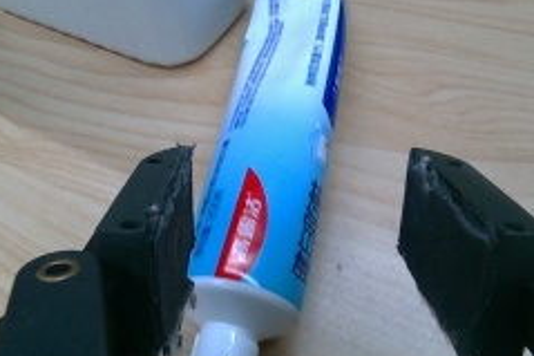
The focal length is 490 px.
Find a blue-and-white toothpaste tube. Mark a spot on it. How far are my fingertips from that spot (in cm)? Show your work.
Where the fingertips would meet: pixel (296, 196), depth: about 11.2 cm
Blue-and-white toothpaste tube: pixel (251, 260), depth: about 12.9 cm
Forward = object depth - fingertip depth = 12.9 - 11.2 = 1.7 cm
Right of the fingertips: about -1.1 cm
Down from the fingertips: about 1.8 cm
Straight-line distance = sqrt(forward^2 + right^2 + down^2) = sqrt(1.7^2 + (-1.1)^2 + 1.8^2) = 2.7 cm
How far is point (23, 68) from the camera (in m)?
0.24
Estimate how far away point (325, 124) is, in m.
0.16
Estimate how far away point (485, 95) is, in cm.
20.5
